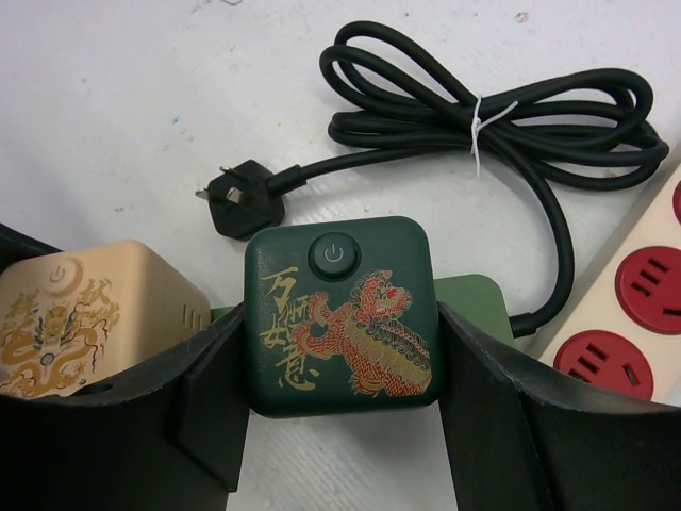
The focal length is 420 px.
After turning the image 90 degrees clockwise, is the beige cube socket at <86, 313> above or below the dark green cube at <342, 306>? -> Above
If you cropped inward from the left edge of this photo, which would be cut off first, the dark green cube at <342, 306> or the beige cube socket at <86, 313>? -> The beige cube socket
